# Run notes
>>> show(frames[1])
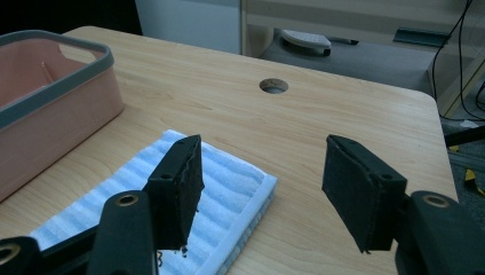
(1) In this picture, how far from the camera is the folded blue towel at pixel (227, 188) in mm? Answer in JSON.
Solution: {"value_mm": 249}
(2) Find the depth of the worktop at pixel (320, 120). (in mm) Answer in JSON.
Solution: {"value_mm": 352}
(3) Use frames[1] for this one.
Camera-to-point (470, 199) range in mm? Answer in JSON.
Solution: {"value_mm": 964}
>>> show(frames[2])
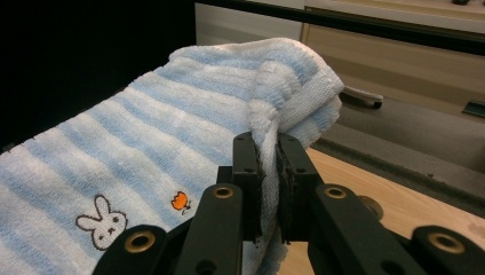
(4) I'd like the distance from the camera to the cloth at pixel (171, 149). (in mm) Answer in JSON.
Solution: {"value_mm": 143}
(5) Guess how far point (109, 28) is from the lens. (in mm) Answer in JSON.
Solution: {"value_mm": 1164}
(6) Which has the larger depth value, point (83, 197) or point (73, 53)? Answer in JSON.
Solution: {"value": "point (73, 53)"}
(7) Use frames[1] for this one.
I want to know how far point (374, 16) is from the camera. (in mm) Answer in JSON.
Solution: {"value_mm": 1160}
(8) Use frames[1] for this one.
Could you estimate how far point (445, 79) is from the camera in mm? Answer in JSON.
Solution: {"value_mm": 1285}
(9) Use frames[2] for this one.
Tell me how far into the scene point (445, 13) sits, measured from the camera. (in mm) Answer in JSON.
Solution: {"value_mm": 1023}
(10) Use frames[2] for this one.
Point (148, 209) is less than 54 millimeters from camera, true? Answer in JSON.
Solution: {"value": false}
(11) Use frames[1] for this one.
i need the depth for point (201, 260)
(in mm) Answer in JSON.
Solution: {"value_mm": 198}
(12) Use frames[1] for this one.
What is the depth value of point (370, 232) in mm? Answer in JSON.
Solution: {"value_mm": 71}
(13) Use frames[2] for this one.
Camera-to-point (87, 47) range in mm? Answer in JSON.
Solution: {"value_mm": 1150}
